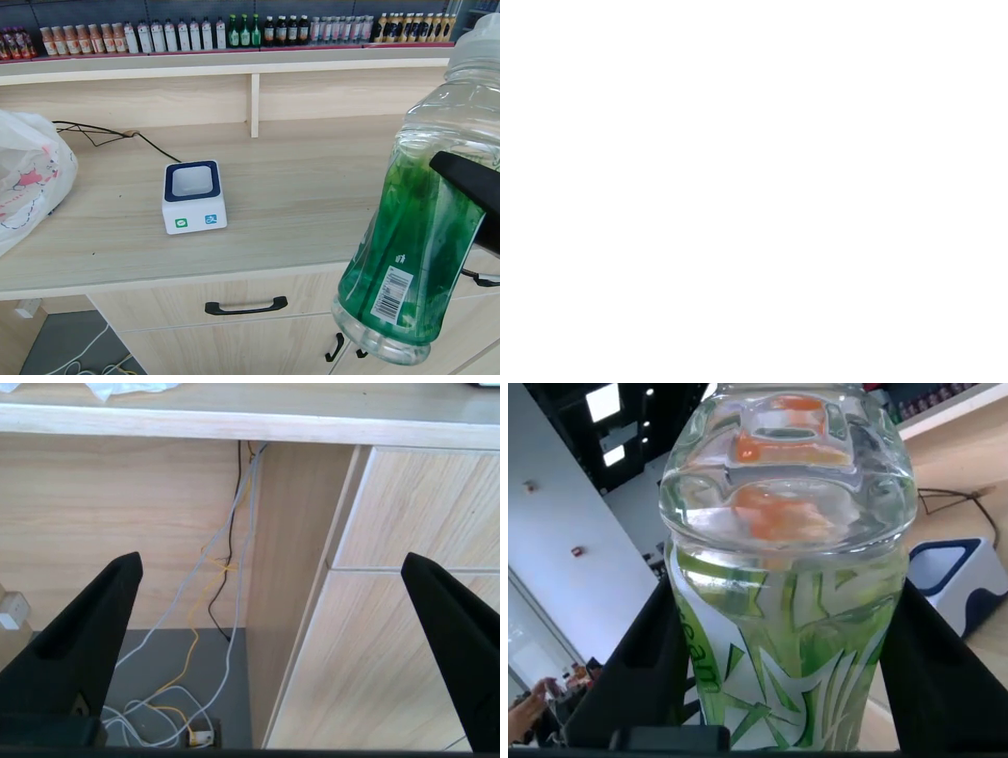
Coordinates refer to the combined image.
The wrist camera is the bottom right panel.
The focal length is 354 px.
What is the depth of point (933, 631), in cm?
9.3
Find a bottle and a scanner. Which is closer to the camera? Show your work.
Bottle: pixel (788, 597), depth: about 7.8 cm
Scanner: pixel (960, 570), depth: about 33.7 cm
Depths: 7.8 < 33.7
Closer to the camera: bottle
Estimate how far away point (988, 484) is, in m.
0.67
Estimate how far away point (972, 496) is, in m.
0.66
